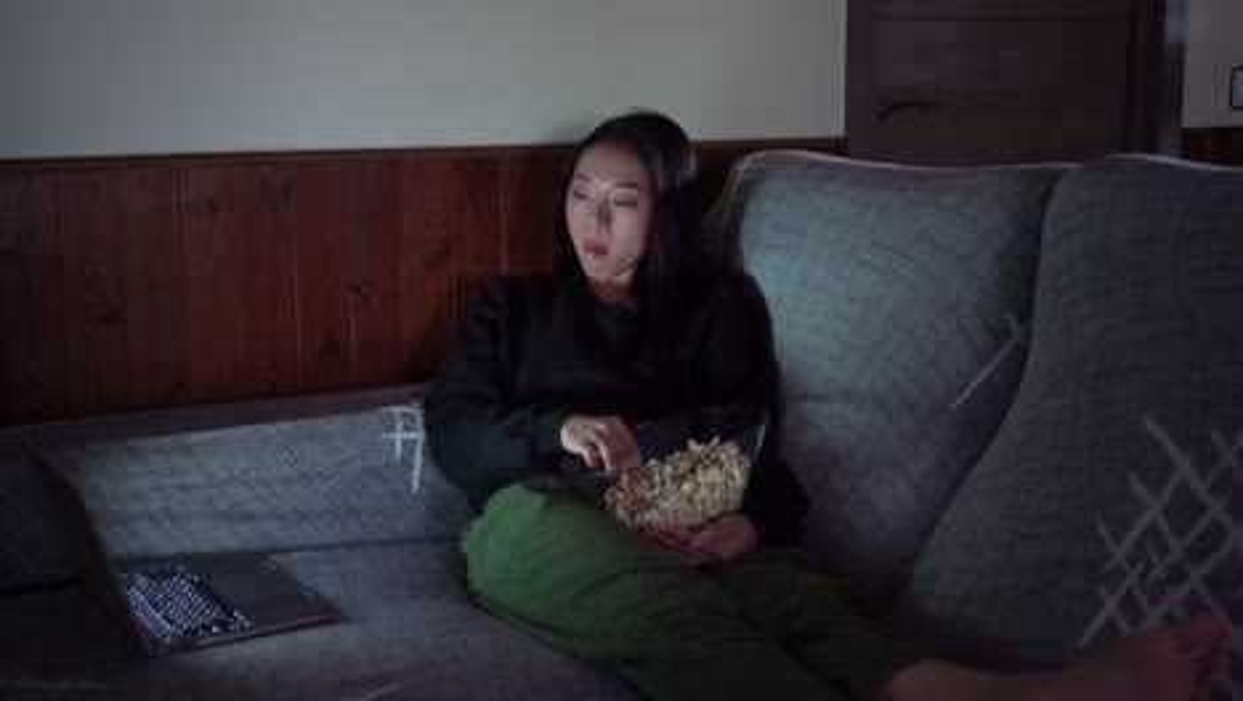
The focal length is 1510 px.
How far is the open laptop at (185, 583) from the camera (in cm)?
181.4
